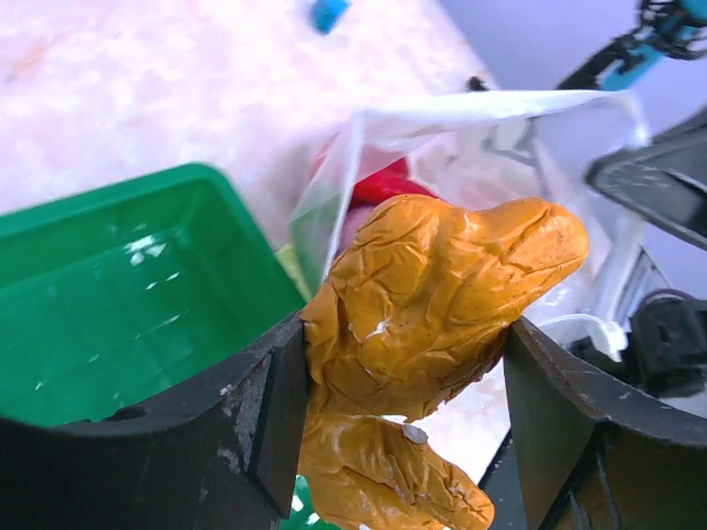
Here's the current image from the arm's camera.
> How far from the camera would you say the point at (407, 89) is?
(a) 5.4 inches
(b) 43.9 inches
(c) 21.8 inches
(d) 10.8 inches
c
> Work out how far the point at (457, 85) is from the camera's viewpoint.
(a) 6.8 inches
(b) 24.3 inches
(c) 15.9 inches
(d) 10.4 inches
b
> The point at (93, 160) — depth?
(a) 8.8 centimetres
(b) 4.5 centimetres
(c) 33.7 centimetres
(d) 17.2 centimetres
c
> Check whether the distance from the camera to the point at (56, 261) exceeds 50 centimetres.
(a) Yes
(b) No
b
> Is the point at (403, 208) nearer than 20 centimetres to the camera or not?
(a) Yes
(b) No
a
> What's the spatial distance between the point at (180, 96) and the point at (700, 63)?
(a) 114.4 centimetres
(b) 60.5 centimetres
b
